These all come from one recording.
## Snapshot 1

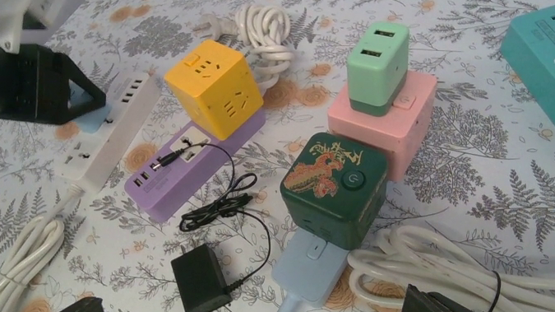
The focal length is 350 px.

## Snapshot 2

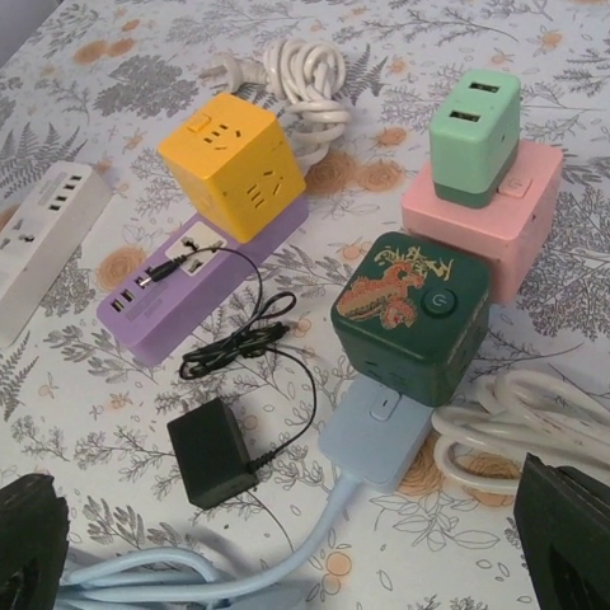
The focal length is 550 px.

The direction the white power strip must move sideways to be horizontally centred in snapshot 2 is right.
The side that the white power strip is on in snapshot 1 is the left.
